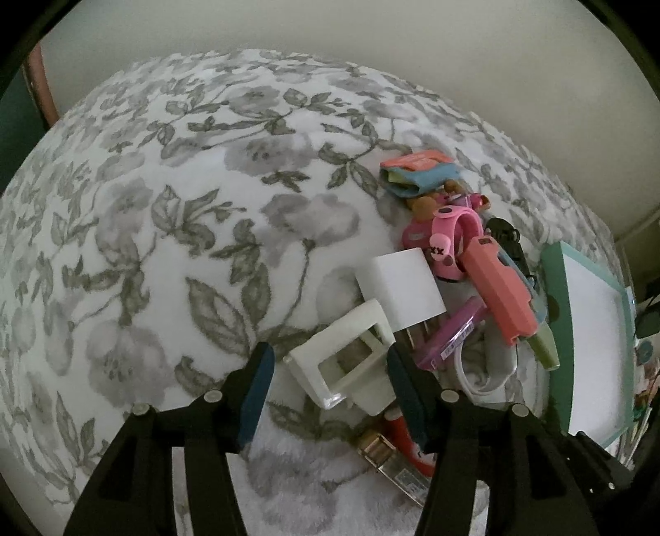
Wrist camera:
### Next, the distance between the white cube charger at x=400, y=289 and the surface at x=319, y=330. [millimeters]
52 mm.

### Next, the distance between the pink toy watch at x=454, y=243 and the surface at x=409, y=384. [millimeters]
102 mm.

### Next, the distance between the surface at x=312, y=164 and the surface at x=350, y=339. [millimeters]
147 mm.

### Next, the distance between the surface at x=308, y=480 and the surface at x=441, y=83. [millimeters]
531 mm.

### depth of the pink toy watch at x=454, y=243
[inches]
5.8 in.

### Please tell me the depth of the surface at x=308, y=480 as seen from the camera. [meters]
0.114 m.

